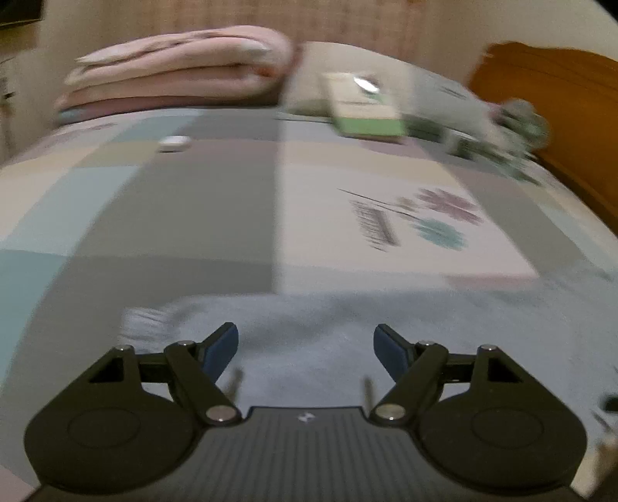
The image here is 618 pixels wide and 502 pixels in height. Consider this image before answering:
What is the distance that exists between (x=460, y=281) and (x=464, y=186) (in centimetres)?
31.8

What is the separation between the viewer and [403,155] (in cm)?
56.6

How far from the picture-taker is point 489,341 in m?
0.211

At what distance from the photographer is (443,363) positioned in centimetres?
8.5

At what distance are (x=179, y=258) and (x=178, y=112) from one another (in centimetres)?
62.8

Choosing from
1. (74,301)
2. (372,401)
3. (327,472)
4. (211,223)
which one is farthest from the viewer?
(211,223)

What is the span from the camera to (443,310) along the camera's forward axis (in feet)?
0.769

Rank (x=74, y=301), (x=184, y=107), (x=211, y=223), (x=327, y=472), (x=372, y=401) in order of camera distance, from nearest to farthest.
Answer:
(x=327, y=472), (x=372, y=401), (x=74, y=301), (x=211, y=223), (x=184, y=107)

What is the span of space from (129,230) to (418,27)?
2.603 metres

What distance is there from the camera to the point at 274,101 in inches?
31.34

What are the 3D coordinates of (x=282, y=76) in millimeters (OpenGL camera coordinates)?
(-72, 562, -749)

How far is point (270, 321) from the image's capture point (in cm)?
20.4

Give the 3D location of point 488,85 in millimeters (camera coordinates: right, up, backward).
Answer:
(1020, 972, -1136)

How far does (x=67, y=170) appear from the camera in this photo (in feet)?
1.201

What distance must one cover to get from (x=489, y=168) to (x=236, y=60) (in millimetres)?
782

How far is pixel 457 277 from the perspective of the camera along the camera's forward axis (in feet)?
0.935

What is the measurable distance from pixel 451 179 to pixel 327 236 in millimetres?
371

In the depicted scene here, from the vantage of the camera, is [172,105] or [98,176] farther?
[172,105]

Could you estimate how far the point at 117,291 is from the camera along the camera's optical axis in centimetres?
20.8

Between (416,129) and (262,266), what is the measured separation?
69.4 centimetres

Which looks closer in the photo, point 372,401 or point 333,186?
point 372,401

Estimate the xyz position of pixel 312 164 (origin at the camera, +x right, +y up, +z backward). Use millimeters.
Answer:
(11, 156, -450)
